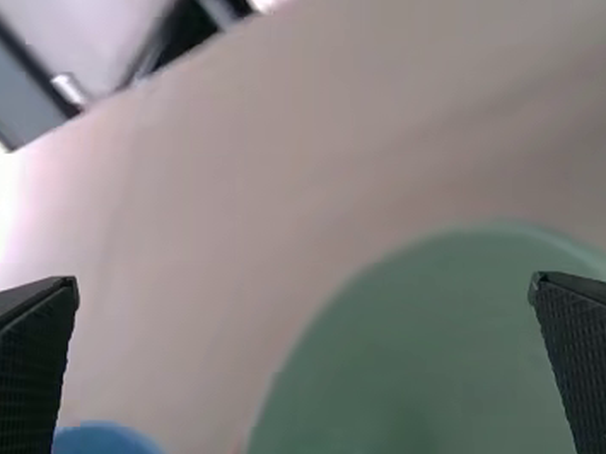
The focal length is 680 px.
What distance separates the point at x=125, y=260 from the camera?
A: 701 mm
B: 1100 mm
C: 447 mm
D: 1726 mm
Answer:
C
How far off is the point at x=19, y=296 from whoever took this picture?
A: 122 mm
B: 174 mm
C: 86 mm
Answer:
C
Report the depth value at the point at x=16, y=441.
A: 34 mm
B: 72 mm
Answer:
B
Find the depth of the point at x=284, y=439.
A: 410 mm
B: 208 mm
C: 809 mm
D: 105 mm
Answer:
B
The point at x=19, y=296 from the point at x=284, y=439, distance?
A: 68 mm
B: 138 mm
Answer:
B
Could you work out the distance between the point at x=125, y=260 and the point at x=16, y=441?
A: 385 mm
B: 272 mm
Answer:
A
